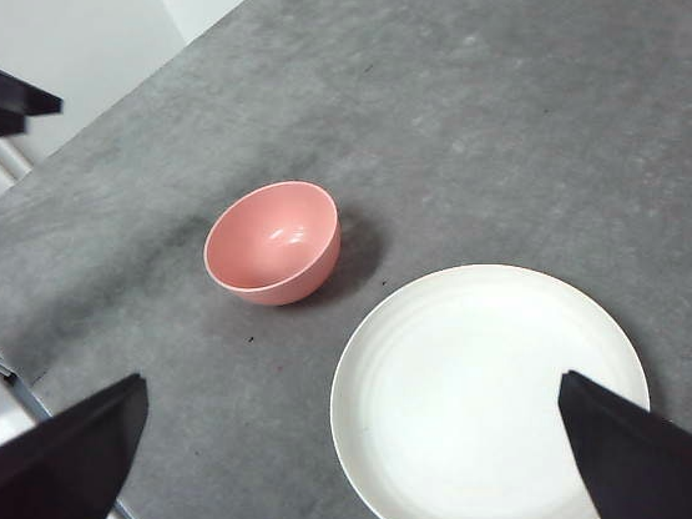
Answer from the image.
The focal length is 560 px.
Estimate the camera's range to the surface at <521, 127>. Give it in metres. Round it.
Measured from the camera, the surface at <521, 127> is 0.54 m away.
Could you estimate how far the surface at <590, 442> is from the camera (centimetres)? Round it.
Looking through the camera, the surface at <590, 442> is about 11 cm away.
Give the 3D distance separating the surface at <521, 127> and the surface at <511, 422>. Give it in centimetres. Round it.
A string stretched from the surface at <521, 127> to the surface at <511, 422> would measure 30 cm.
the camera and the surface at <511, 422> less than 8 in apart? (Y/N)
N.
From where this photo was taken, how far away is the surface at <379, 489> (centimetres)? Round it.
In camera coordinates, the surface at <379, 489> has a depth of 36 cm.
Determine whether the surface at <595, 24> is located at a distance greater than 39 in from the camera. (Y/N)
N.
